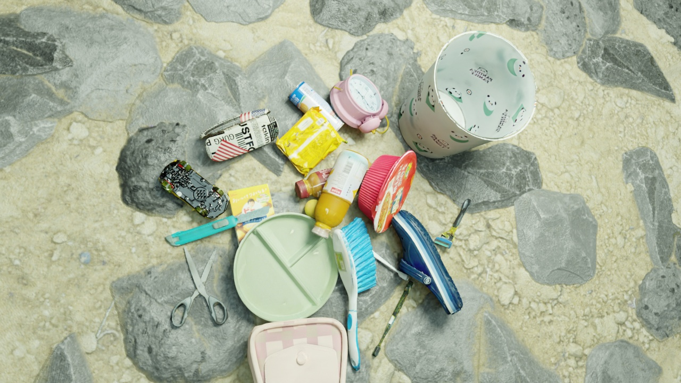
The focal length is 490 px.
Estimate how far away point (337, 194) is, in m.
0.98
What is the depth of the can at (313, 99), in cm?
110.4
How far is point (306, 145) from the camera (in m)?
1.05
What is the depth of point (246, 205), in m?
1.02
